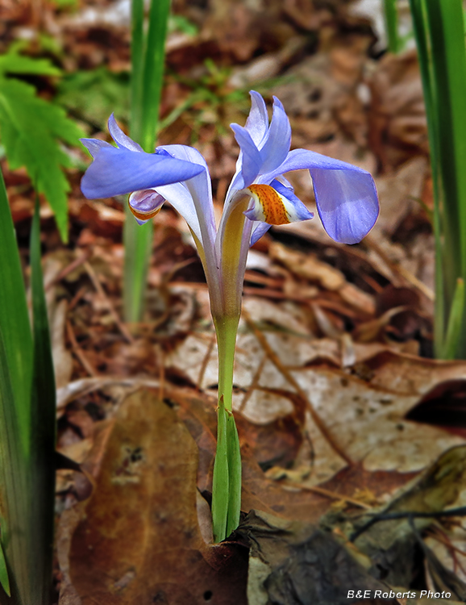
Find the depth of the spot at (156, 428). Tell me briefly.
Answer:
It's about 210 millimeters away.
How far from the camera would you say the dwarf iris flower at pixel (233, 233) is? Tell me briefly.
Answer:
The depth is 163 millimeters.
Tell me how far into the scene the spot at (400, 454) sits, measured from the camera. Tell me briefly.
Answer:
Close to 235 millimeters.
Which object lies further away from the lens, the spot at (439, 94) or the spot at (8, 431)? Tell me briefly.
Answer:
Farther: the spot at (439, 94)
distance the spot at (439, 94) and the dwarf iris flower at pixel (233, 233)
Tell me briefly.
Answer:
~111 millimeters
